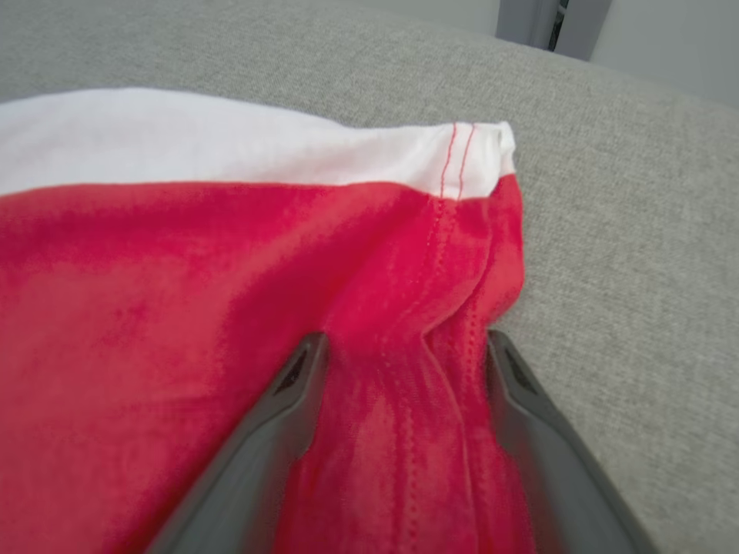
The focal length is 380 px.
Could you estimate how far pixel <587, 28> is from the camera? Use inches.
15.6 inches

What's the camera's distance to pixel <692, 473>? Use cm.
6.8 centimetres

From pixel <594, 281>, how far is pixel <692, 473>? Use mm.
46 millimetres

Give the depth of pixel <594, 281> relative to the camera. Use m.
0.091 metres

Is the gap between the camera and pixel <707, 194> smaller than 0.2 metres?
yes

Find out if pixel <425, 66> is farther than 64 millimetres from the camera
yes

